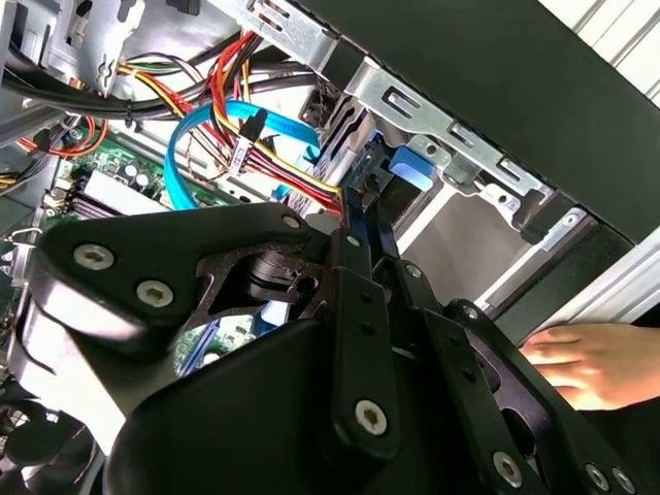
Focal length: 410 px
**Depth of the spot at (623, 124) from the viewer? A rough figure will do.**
Roughly 13 cm.

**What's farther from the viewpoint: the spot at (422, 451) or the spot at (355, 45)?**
The spot at (355, 45), I'd say.

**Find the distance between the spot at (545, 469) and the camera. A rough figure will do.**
9 cm.

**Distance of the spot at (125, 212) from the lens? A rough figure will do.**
Its depth is about 31 cm.

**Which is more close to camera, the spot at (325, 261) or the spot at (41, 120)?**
I'd say the spot at (325, 261).

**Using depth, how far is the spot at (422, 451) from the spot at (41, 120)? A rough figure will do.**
About 27 cm apart.

